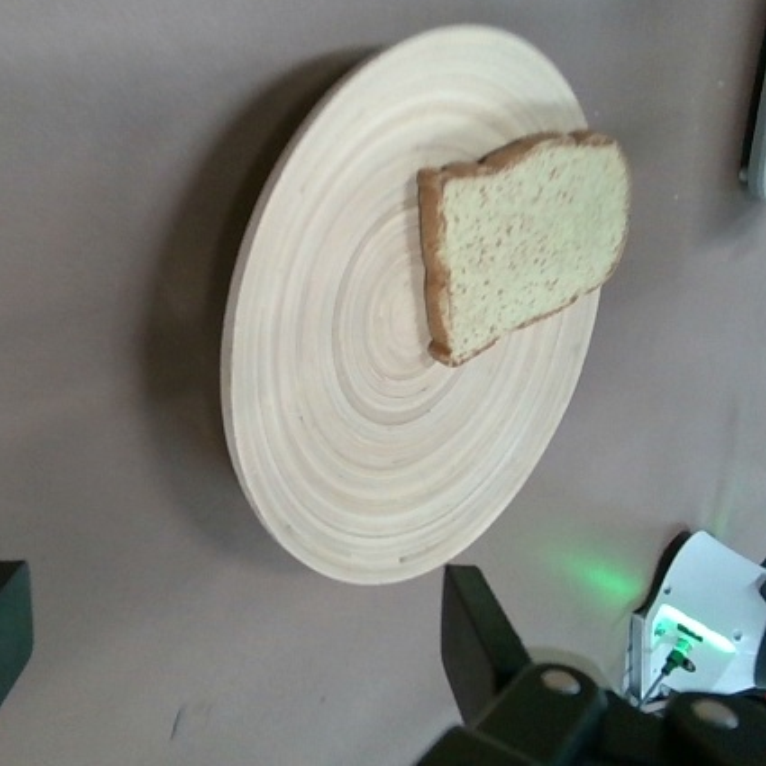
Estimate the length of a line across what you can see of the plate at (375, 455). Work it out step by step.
True size ≈ 28.7 cm
Edges: (343, 579), (481, 28)
Apparent size = √((481 - 343)² + (579 - 28)²) = 568 px
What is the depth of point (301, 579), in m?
0.419
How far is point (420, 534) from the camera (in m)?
0.421
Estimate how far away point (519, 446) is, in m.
0.466
